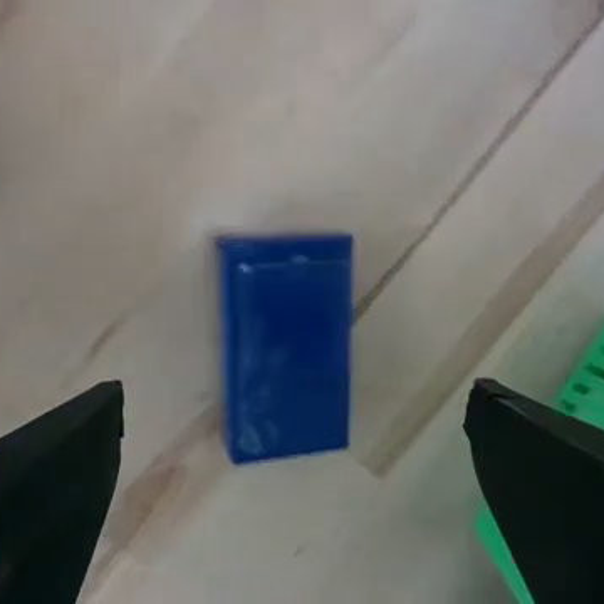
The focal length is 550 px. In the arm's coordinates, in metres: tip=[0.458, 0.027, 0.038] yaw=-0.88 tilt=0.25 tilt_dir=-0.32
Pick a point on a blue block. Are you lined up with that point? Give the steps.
Blue block: pixel (284, 343)
Where the gripper would land: (261, 354)
Error right in the picture ≈ 0.006 m
Error up in the picture ≈ 0.003 m
Picture right, in the arm's axes = (cos(yaw), sin(yaw)) = (cos(-0.88), sin(-0.88)) = (0.637, -0.771)
Picture up, in the arm's axes = (-sin(yaw), cos(yaw)) = (0.771, 0.637)
Move = error right × picture right + error up × picture up = 0.006 × (0.637, -0.771) + 0.003 × (0.771, 0.637) = (0.006, -0.003) m
Goal = tip + move = (0.458, 0.027) + (0.006, -0.003) = (0.464, 0.024) m
Distance to move = √(0.006² + (-0.003)²) = 0.007 m
Lined up (within 0.02 m)? 0.007 < 0.02, so yes
